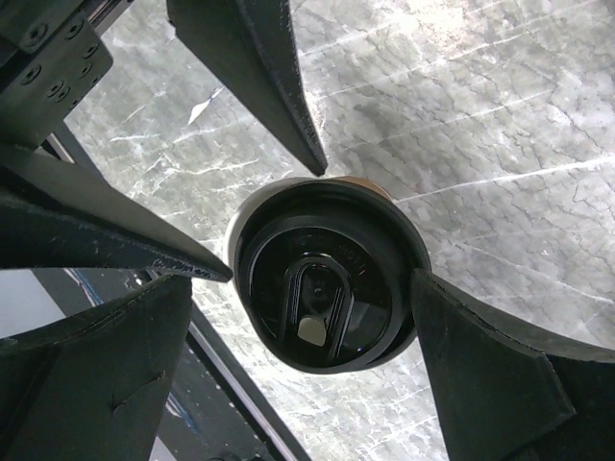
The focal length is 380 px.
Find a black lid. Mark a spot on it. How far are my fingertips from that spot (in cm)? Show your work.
Where the fingertips would meet: pixel (300, 275), depth ≈ 14.9 cm
Black lid: pixel (328, 254), depth ≈ 15.1 cm
Forward = object depth - fingertip depth = 15.1 - 14.9 = 0.2 cm
Right of the fingertips ≈ 1.1 cm
Down from the fingertips ≈ -0.8 cm
Distance = sqrt(forward^2 + right^2 + down^2) = sqrt(0.2^2 + 1.1^2 + (-0.8)^2) = 1.4 cm
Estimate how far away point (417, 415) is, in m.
0.285
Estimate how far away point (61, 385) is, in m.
0.073
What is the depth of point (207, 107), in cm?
27.5
